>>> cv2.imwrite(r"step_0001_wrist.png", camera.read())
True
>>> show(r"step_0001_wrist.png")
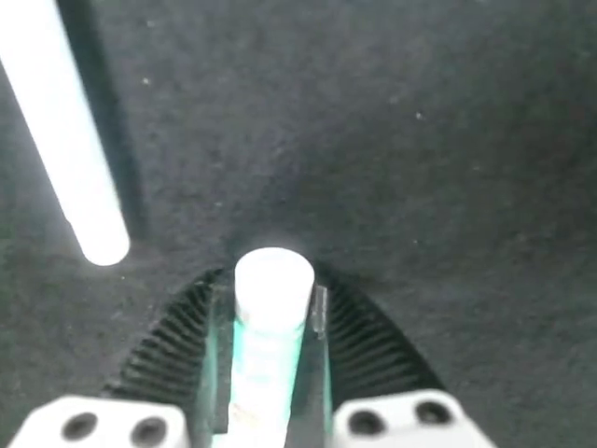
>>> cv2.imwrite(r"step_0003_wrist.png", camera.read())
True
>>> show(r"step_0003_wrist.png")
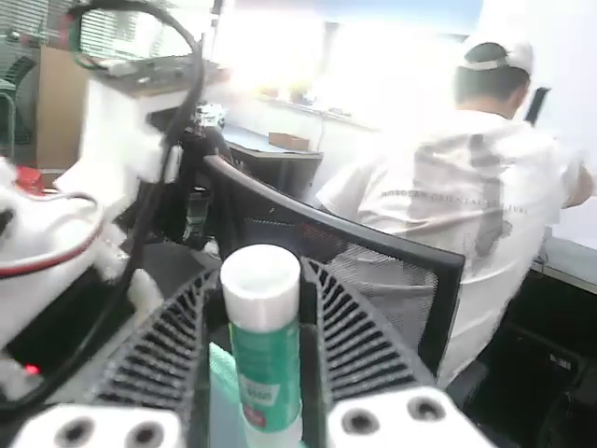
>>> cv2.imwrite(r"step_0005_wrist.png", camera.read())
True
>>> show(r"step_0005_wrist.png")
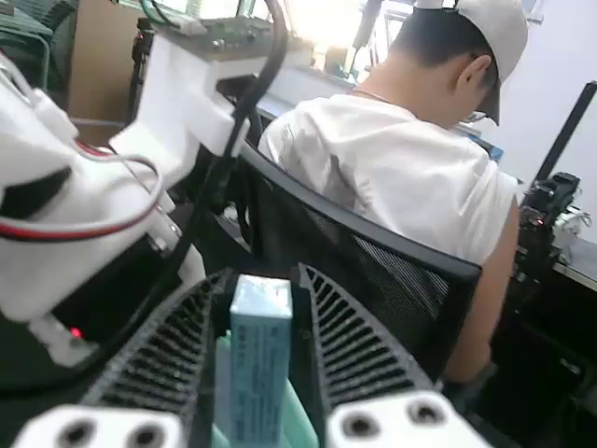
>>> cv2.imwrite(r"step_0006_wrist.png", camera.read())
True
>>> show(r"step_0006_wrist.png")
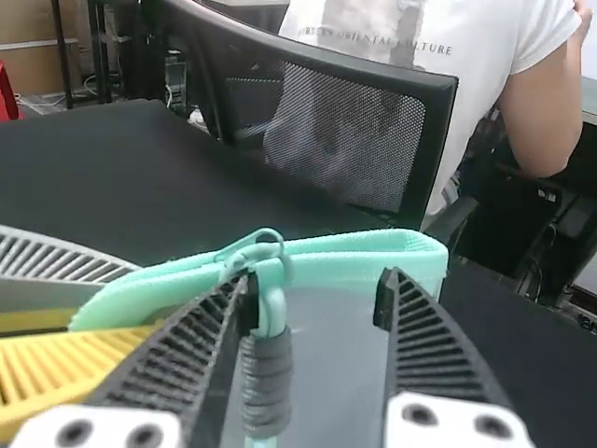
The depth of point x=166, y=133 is sixty-three centimetres.
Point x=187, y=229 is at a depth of forty-six centimetres.
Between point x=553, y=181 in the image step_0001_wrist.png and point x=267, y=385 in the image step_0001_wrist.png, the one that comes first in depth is point x=553, y=181 in the image step_0001_wrist.png.
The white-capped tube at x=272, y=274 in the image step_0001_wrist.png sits twelve centimetres from the camera.
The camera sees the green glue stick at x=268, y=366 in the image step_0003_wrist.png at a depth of thirteen centimetres.
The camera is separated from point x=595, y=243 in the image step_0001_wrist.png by eleven centimetres.
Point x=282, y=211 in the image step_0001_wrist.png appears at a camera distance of eleven centimetres.
